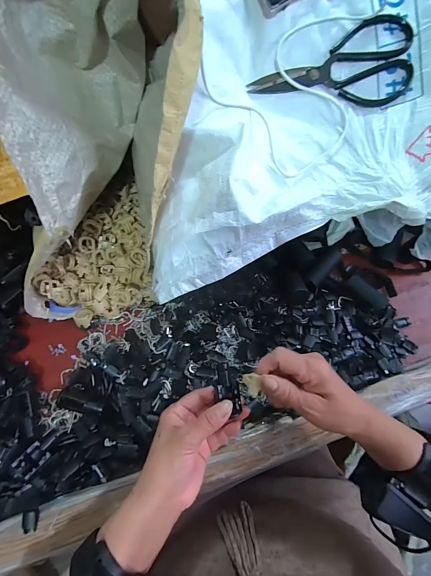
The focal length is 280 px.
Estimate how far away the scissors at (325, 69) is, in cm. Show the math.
Edge pixels: (259, 94), (400, 16)
Actual size across the line of sight ~ 21.1 cm
Size in the image = sqrt((400 - 259)**2 + (94 - 16)**2) = 161 px
Distance = focal length * actual size / size in the image = 280 * 21.1 / 161 = 36.7 cm
